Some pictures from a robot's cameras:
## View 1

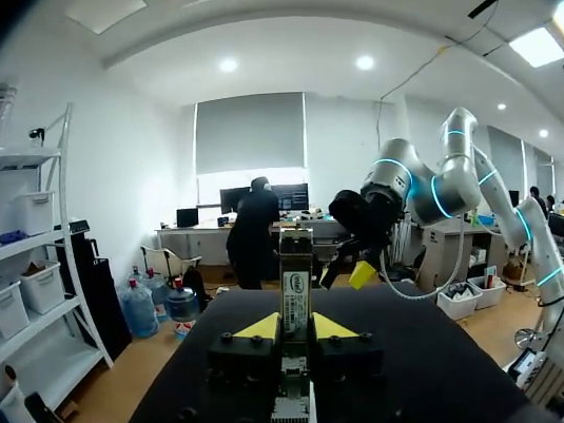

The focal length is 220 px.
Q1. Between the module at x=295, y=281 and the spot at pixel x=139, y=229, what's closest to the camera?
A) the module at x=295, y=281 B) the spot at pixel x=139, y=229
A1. A

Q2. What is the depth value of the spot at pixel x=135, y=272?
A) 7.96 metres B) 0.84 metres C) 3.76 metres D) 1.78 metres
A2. D

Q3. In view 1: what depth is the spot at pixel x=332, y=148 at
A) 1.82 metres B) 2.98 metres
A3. B

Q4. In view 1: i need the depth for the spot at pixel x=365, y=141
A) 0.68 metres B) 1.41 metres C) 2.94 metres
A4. C

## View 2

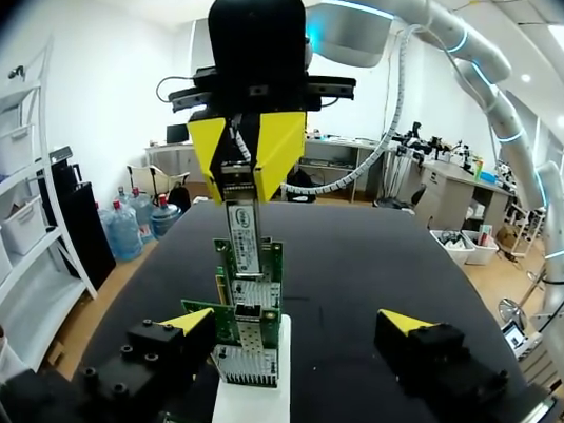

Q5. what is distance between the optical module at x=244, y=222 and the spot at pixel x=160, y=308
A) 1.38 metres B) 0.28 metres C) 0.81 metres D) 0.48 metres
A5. B

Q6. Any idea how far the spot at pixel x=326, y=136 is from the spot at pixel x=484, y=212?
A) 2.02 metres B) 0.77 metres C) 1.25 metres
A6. A

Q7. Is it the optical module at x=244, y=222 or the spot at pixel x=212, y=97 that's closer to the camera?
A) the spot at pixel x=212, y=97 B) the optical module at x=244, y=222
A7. B

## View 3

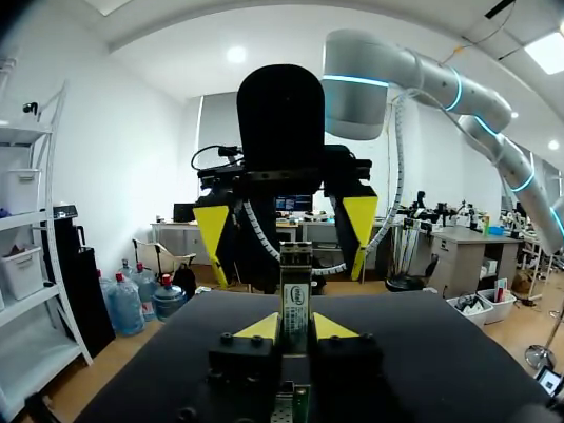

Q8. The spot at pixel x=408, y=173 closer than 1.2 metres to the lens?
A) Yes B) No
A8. B

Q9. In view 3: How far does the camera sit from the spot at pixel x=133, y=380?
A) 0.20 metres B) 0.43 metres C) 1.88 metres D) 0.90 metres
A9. A

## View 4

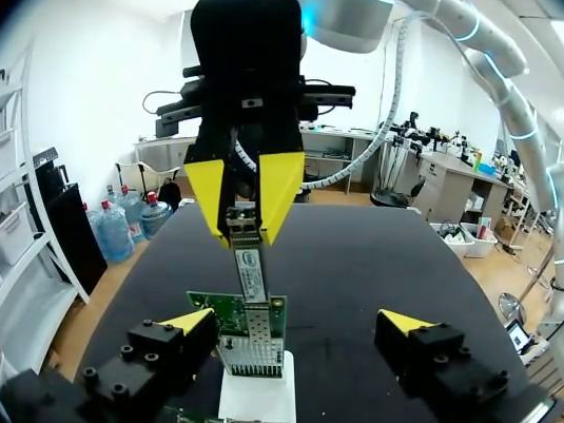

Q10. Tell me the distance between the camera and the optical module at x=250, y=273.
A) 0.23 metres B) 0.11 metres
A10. B

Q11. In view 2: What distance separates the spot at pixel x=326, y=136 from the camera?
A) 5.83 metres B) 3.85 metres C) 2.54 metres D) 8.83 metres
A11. C

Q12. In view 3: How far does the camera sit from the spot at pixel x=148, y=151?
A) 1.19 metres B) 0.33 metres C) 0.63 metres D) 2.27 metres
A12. D

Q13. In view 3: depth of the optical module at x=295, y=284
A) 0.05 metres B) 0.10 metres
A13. B

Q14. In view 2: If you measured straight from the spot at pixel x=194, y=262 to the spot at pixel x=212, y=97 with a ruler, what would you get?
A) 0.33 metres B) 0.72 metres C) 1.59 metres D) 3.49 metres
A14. A

